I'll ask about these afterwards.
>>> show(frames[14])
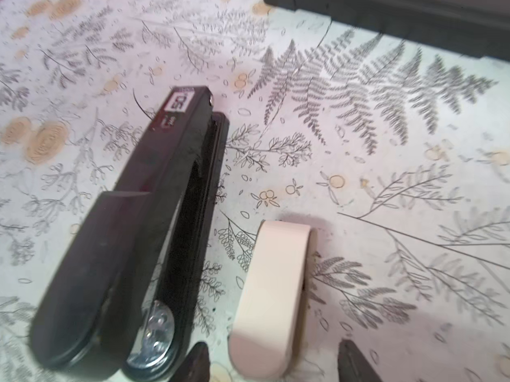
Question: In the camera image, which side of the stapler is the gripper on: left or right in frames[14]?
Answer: right

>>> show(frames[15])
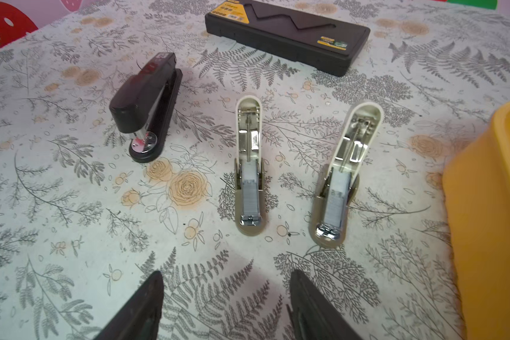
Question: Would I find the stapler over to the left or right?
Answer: left

